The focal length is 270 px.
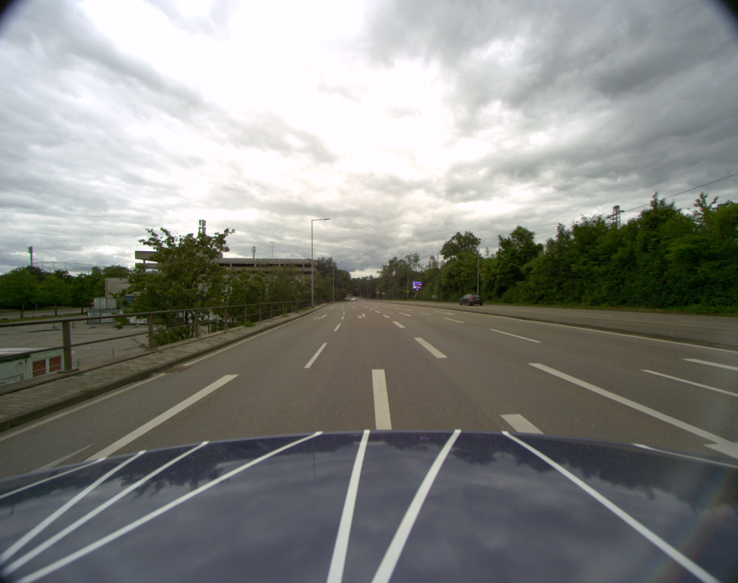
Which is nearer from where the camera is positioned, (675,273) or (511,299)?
(675,273)

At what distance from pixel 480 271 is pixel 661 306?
2224 cm

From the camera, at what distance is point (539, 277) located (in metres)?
27.0

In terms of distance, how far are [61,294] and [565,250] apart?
114m

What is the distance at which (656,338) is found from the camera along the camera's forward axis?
7970 mm

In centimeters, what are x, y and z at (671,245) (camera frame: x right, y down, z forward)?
(1820, -273, 1636)

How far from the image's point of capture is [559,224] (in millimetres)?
25890

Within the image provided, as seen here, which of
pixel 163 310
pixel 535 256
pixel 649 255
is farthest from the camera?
pixel 535 256

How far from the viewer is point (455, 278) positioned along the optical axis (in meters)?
47.3

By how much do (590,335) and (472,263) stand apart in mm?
32743

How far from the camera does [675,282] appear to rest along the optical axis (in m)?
16.0

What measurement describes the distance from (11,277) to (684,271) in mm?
115550

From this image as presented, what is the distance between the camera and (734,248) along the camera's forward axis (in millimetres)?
14227

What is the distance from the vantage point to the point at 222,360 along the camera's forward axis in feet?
24.2

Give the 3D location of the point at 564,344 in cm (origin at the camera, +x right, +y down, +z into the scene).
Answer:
(593, 161, 818)

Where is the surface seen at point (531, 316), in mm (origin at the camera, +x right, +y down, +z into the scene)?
(9263, 1466, 15435)

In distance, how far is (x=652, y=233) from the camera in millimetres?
18669

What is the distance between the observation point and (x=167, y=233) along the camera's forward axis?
13223 millimetres

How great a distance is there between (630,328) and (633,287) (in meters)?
12.0

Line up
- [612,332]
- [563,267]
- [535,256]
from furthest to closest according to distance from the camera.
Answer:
1. [535,256]
2. [563,267]
3. [612,332]

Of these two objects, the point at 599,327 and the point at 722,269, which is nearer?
the point at 599,327

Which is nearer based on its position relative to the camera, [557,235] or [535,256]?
[557,235]

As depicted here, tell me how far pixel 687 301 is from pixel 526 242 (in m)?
18.1
